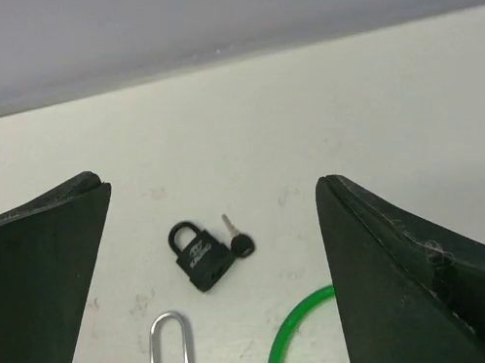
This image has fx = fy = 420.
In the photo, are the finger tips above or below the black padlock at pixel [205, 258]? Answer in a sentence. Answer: In the photo, the finger tips are above the black padlock at pixel [205, 258].
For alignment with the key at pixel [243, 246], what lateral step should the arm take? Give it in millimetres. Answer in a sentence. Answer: The horizontal offset in the image from the tool tip to the key at pixel [243, 246] is 32 millimetres to the right.
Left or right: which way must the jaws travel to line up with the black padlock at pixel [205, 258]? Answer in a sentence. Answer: The side of the gripper that the black padlock at pixel [205, 258] is on is the left.
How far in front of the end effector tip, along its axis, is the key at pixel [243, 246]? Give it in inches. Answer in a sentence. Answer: The fingertips would come level with the key at pixel [243, 246] after a forward move of 5.1 inches.
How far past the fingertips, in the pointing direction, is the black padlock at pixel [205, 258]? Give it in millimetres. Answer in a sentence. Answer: The gripper's remaining advance to be level with the black padlock at pixel [205, 258] is 114 millimetres.
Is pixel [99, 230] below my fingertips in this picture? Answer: Yes.
